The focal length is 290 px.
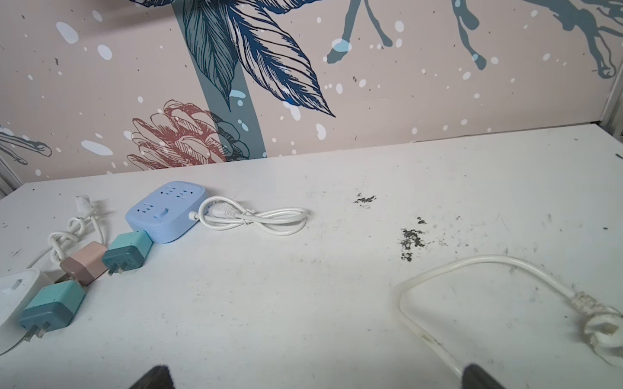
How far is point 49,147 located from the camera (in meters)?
0.64

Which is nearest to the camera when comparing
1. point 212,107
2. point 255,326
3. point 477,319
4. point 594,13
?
point 477,319

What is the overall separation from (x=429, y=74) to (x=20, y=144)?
842mm

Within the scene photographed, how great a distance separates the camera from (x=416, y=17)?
430 millimetres

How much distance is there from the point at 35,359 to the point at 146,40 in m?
0.45

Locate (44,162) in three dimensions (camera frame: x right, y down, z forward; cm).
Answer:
(-60.0, -6.5, 66.8)

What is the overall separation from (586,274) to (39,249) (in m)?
0.69

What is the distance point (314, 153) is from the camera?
560 mm

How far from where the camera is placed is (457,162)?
416 millimetres

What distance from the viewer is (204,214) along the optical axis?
42.0 cm

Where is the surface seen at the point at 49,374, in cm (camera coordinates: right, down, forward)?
(-25.3, 16.3, 27.5)

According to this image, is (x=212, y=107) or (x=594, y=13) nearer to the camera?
(x=594, y=13)

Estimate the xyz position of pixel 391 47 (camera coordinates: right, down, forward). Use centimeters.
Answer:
(12.2, -20.8, 45.6)

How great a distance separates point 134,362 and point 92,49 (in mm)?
506

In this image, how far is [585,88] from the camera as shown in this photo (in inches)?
17.26

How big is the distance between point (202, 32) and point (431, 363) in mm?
527

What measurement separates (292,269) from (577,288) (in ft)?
0.85

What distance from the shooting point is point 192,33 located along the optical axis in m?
0.49

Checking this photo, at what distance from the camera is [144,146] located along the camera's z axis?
2.006ft

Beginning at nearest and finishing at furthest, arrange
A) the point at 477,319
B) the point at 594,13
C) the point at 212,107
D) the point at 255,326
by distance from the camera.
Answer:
the point at 477,319 → the point at 255,326 → the point at 594,13 → the point at 212,107

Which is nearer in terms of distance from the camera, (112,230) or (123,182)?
(112,230)

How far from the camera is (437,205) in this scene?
1.169 feet
